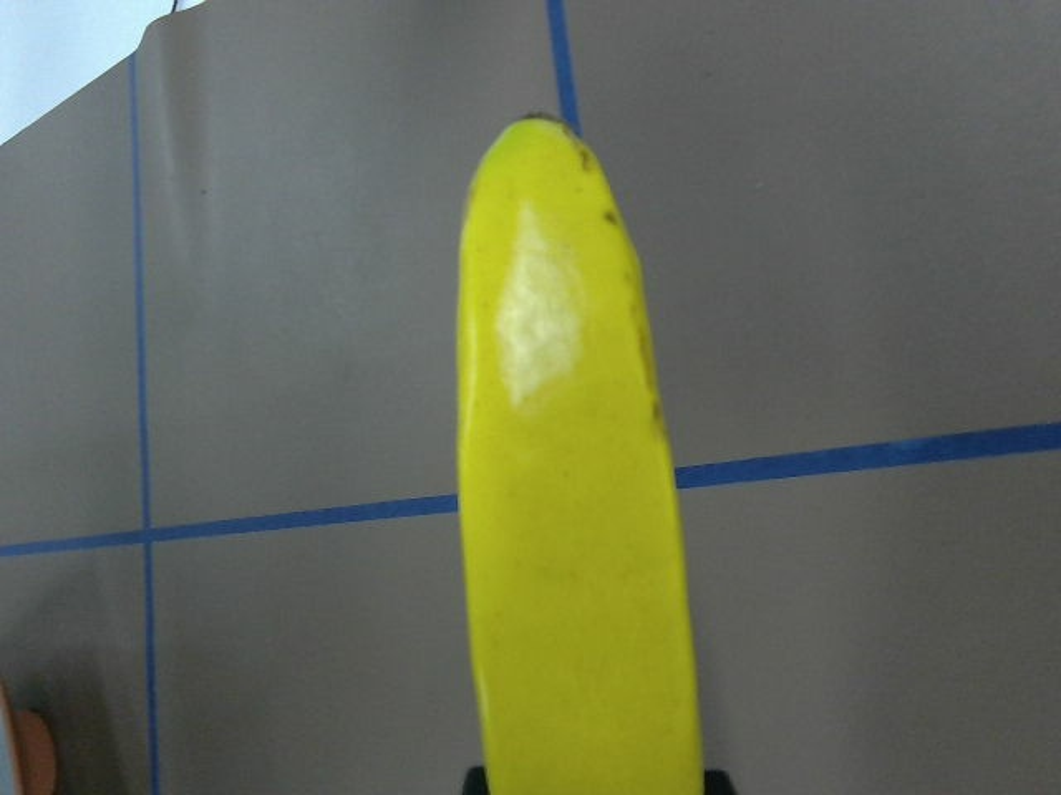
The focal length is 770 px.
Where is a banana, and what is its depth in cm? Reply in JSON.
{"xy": [584, 666], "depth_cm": 9.9}
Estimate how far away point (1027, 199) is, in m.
0.29
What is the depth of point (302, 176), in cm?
50.9
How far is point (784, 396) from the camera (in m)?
0.33
